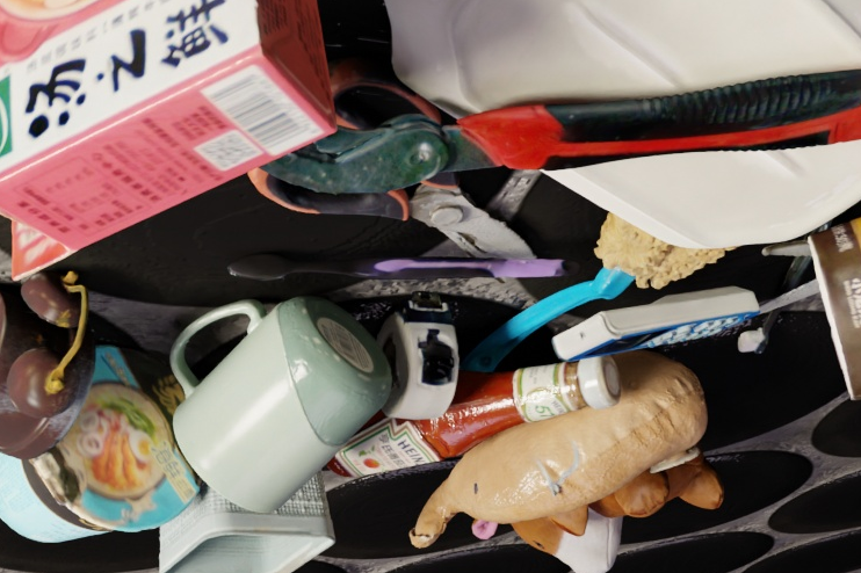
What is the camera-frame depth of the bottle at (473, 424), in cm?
68.1
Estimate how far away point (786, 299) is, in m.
0.677
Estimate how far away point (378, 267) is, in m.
0.562
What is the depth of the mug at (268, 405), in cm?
60.7
